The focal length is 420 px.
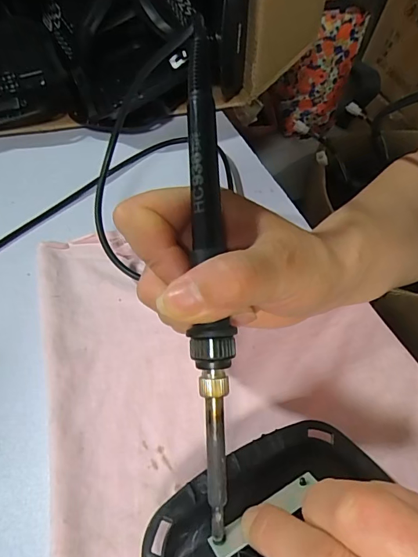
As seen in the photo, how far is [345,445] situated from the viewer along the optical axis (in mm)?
205

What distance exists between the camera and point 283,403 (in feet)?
0.782

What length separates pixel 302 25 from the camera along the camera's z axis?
51.7cm

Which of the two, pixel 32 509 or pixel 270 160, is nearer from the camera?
pixel 32 509

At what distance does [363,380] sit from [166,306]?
140 millimetres

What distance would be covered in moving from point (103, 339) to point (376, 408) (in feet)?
0.553

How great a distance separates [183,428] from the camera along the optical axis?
0.746 ft

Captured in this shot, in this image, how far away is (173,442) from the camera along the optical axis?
223 millimetres

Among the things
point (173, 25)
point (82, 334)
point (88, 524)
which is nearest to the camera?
point (88, 524)

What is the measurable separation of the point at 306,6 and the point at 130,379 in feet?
1.638

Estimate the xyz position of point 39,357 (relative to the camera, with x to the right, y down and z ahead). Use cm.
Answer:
(-10.3, 4.8, 25.5)

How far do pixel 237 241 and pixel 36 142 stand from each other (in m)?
0.342

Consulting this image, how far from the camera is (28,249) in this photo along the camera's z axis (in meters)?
0.328

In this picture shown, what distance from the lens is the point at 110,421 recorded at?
23.1 centimetres

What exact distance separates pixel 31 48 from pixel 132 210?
392mm

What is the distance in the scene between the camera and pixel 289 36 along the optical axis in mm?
501

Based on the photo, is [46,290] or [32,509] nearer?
[32,509]

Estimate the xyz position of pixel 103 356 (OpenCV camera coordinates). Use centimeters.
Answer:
(-6.5, 4.9, 26.1)

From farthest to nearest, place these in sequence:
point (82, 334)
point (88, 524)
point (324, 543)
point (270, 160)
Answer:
point (270, 160), point (82, 334), point (88, 524), point (324, 543)

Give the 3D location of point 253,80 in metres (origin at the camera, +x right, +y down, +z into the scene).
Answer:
(0.049, -0.219, 0.465)

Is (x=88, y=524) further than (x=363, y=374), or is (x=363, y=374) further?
(x=363, y=374)

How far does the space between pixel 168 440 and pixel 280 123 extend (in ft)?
3.314

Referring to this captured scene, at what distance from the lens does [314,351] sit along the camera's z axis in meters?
0.262
